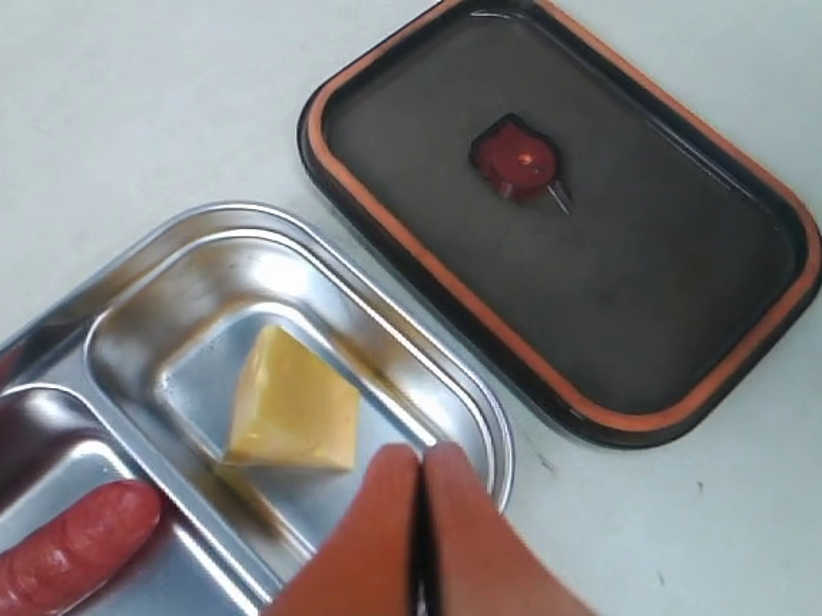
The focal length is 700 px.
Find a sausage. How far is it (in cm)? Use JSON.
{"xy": [30, 583], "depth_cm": 22.6}
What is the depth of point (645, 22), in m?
0.365
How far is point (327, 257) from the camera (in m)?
0.245
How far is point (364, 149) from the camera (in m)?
0.328
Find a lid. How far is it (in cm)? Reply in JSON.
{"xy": [612, 251], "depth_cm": 31.2}
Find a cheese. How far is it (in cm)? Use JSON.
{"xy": [294, 407], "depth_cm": 23.2}
